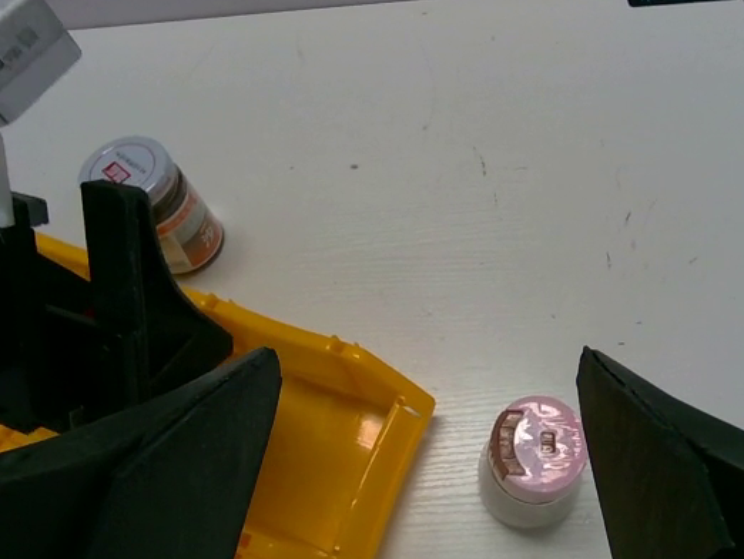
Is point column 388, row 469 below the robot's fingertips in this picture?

Yes.

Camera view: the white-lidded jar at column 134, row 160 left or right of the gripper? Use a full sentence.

Aligning the TCP with the white-lidded jar at column 134, row 160 requires a shift to the left.

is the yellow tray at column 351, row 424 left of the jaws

Yes.

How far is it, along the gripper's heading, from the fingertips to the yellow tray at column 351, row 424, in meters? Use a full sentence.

The along-axis distance from the fingertips to the yellow tray at column 351, row 424 works out to 0.094 meters.

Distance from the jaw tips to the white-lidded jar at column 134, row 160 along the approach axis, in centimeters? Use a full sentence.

The approach depth from the fingertips to the white-lidded jar at column 134, row 160 is about 23.0 centimeters.

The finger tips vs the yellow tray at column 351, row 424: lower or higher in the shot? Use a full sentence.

In the shot, the finger tips appear higher than the yellow tray at column 351, row 424.

